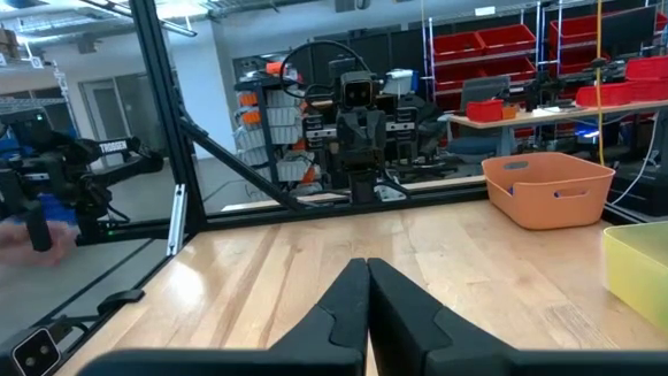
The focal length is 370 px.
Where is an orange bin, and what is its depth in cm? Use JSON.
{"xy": [547, 190], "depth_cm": 53.2}
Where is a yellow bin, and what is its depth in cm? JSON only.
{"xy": [649, 270], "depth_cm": 32.8}
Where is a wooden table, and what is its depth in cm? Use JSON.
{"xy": [270, 276], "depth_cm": 54.3}
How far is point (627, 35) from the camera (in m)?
3.00
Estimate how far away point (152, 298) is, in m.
0.53
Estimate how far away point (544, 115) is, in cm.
232.0
